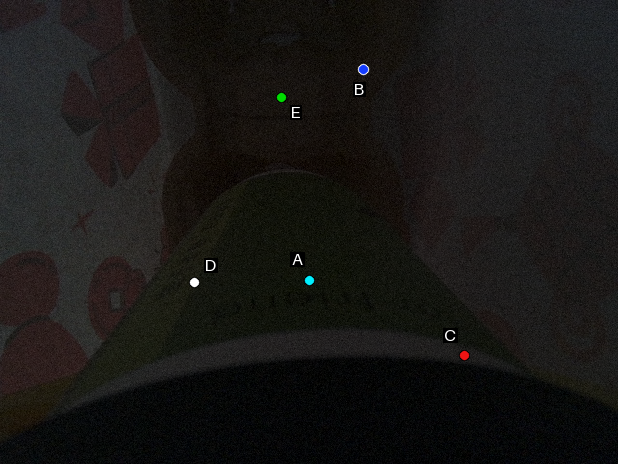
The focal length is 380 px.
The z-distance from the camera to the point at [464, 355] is 48 millimetres.
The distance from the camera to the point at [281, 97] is 157 millimetres.
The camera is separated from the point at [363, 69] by 154 millimetres.
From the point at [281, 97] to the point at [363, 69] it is 35 millimetres.
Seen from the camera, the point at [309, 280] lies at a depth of 58 millimetres.
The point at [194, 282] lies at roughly 63 millimetres from the camera.
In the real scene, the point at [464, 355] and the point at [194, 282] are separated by 42 millimetres, point to point.
